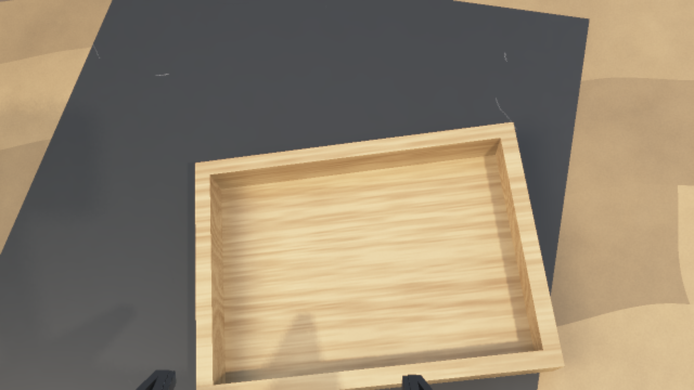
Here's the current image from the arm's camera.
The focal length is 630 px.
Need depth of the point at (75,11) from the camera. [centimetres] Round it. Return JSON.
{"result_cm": 37}
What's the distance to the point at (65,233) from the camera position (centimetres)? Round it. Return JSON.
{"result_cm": 32}
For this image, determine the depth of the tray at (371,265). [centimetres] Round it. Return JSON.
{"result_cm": 29}
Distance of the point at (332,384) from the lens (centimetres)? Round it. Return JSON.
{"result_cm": 26}
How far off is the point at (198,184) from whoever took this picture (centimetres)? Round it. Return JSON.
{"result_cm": 29}
